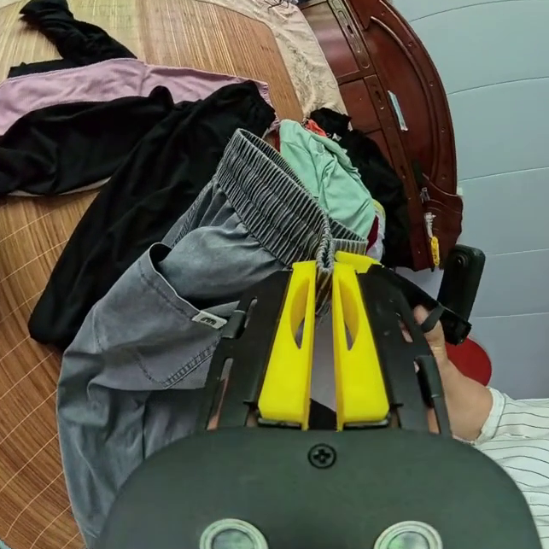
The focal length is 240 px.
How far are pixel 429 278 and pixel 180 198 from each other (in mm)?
1877

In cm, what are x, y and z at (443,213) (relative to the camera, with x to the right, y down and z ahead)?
(125.9, -47.2, 148.1)

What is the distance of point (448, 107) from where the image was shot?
1177 mm

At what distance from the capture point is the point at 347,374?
0.07m

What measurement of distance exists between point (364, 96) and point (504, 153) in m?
1.13

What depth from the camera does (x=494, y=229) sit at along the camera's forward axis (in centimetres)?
134.1

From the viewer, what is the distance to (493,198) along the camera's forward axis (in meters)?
1.26

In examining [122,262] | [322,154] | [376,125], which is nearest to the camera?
[122,262]

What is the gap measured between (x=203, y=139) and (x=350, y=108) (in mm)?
1298

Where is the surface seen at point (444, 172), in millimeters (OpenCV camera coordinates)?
(1226, -772, 1383)

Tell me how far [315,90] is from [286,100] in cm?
38.7

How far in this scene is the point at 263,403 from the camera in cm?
6.6

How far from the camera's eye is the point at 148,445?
0.45 metres

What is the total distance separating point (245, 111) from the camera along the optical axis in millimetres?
751

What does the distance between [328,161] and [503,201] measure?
149.3cm

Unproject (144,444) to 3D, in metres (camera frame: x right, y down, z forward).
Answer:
(-0.327, 0.392, 0.452)

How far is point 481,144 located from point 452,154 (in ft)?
0.84

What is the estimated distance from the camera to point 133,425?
0.45 metres

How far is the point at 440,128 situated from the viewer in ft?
4.17

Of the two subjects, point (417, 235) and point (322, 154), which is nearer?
point (322, 154)

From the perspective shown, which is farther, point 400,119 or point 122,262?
point 400,119

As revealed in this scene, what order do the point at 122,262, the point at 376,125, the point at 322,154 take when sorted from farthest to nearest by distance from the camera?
the point at 376,125 > the point at 322,154 > the point at 122,262
